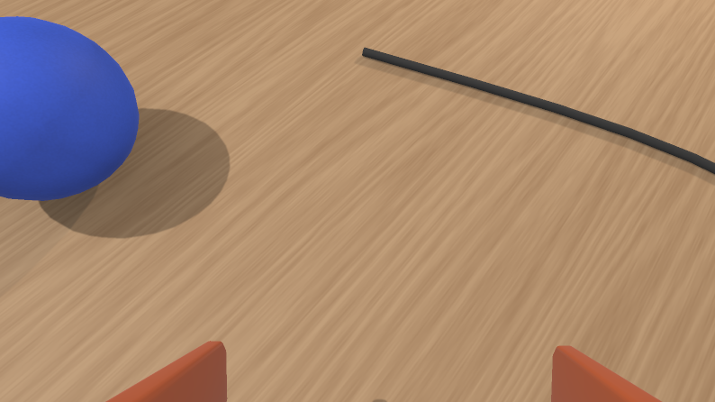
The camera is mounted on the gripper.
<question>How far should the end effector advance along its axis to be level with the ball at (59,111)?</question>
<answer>Approx. 4.2 cm.</answer>
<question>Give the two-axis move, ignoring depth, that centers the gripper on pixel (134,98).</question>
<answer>Left by 10.0 cm / up by 7.5 cm.</answer>
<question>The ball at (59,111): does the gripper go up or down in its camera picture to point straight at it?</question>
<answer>Up.</answer>
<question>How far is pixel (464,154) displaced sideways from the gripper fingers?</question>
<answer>Right by 3.6 cm.</answer>
